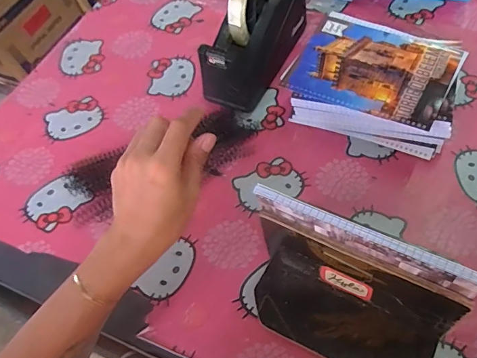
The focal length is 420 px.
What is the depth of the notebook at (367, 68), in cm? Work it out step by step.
Edge pixels: (287, 81), (450, 125)
Real span ≈ 21.6 cm
Span in pixels = √((450 - 287)² + (125 - 81)²) = 169 px
Distance = focal length × real span / span in pixels = 420 × 21.6 / 169 = 53.7 cm
